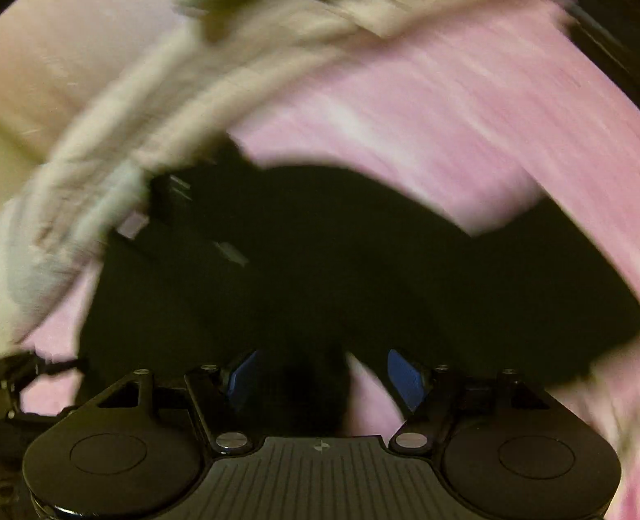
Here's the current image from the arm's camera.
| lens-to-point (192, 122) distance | 15.5 inches. |
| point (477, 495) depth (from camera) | 1.4 inches. |
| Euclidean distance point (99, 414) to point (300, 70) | 17.4 inches. |
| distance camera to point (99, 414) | 2.0 inches. |
